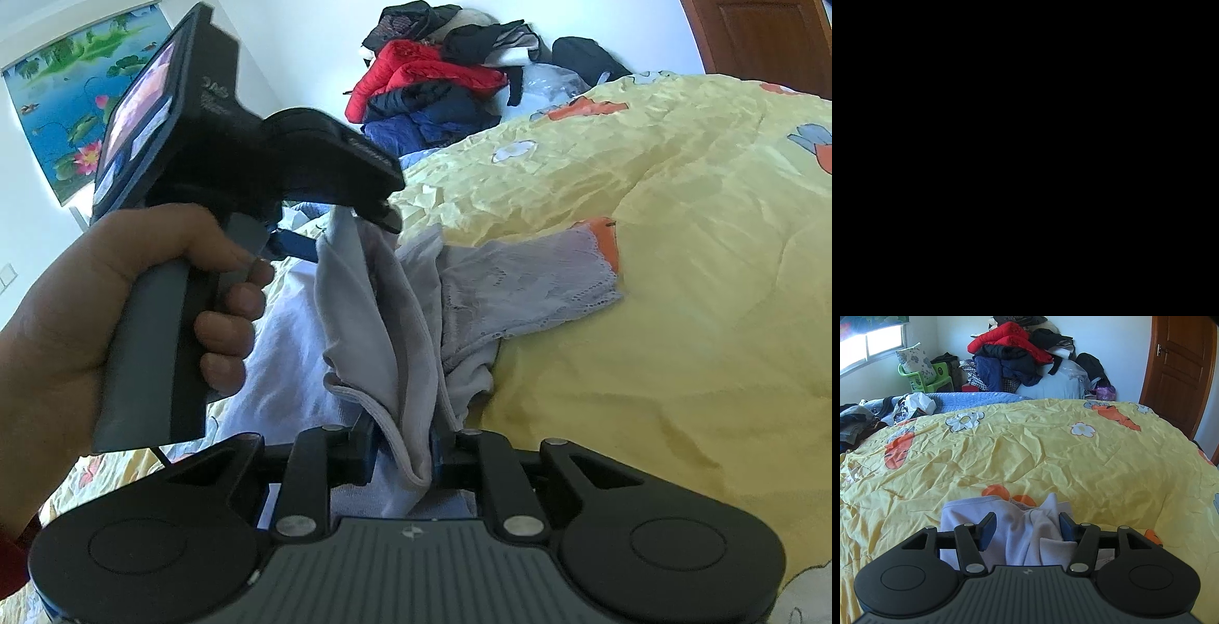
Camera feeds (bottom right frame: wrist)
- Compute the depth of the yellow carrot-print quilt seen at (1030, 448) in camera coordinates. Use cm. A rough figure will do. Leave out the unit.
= 32
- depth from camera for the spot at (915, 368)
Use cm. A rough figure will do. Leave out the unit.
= 131
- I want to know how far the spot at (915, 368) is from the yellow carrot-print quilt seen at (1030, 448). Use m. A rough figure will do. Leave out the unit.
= 1.84
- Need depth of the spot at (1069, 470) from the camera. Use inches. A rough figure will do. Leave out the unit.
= 11
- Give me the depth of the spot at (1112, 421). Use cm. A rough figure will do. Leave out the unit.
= 42
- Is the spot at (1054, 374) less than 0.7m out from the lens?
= no
